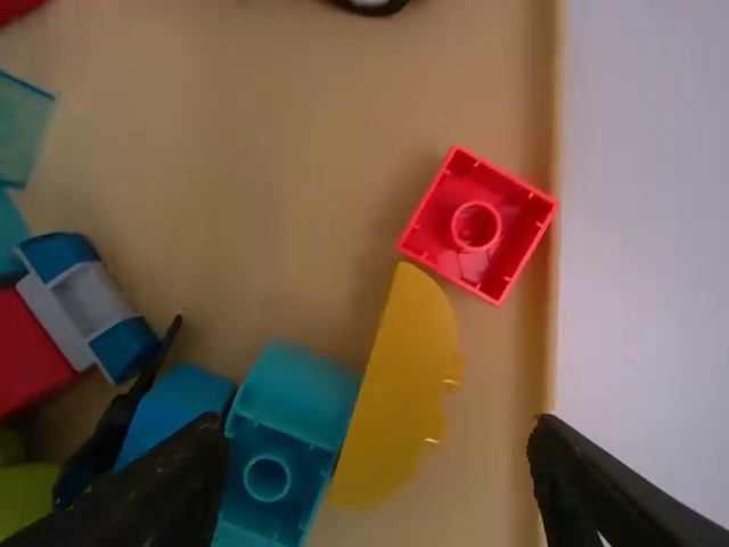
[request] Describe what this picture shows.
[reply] Colourful toy building blocks and other plastic pieces lie on a tan surface beside a pale area, with dark gripper fingers at the bottom of the view.
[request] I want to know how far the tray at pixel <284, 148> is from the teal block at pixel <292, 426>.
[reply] 0.084 m
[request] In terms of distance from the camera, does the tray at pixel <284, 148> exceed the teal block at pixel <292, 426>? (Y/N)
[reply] Y
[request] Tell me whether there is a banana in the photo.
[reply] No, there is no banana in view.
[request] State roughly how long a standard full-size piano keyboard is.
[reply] A full-size piano keyboard is about 1.2 metres long.
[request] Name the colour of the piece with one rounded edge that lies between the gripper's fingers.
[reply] It is yellow.
